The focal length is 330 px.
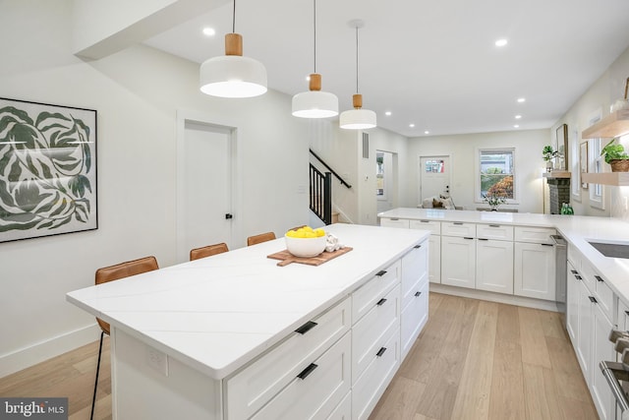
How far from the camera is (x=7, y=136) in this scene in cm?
223

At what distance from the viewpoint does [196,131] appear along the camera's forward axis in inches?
142

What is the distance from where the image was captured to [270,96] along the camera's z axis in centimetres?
446

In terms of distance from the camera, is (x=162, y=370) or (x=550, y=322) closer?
(x=162, y=370)

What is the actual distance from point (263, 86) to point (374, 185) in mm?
6357

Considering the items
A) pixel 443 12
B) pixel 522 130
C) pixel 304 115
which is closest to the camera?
pixel 304 115

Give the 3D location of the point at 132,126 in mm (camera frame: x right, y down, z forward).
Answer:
(-1615, -740, 2953)

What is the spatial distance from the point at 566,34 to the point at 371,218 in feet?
16.3

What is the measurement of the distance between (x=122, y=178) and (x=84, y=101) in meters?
0.65

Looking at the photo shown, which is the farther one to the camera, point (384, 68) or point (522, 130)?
point (522, 130)

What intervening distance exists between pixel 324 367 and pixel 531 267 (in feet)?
9.97

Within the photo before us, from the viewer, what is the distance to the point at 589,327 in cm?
195

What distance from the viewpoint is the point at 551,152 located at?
6543 millimetres

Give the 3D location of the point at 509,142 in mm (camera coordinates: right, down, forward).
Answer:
(5197, -1807, 8883)

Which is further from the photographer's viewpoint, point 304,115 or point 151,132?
point 151,132

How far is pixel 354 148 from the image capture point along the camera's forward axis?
6.90 metres

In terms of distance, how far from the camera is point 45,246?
8.09 ft

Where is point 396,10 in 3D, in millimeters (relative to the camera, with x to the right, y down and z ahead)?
(610, -1482, 2477)

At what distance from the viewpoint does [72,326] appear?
2.66 m

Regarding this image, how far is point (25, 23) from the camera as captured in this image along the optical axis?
2309mm

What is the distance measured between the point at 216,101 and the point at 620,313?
3.69 m

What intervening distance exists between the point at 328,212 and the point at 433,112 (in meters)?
2.76

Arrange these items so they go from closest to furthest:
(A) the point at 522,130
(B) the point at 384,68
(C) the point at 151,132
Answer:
(C) the point at 151,132
(B) the point at 384,68
(A) the point at 522,130
